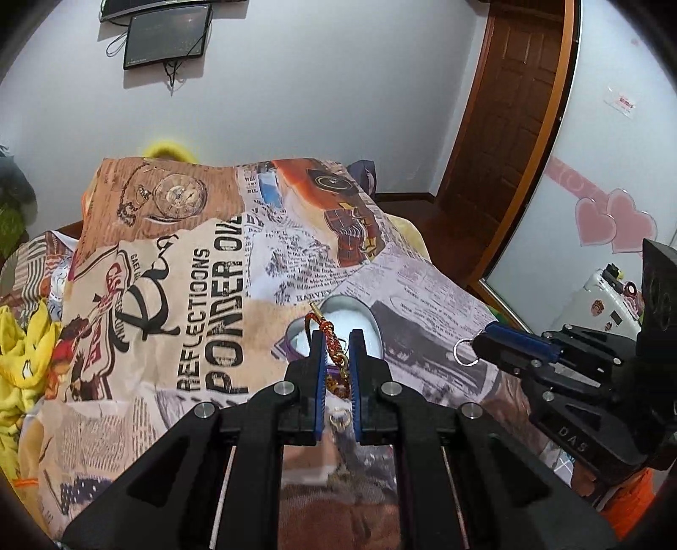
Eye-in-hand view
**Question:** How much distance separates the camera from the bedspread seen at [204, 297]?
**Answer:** around 11.1 inches

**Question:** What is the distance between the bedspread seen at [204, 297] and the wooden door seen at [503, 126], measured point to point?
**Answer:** around 80.4 inches

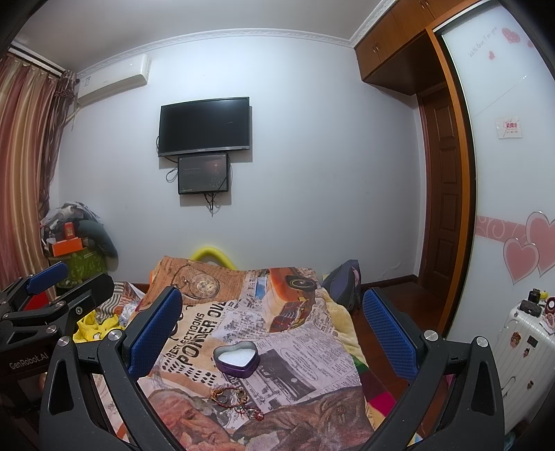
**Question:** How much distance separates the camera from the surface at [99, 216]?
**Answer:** around 58.9 inches

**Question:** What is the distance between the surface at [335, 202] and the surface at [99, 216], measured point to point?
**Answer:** around 82.8 inches

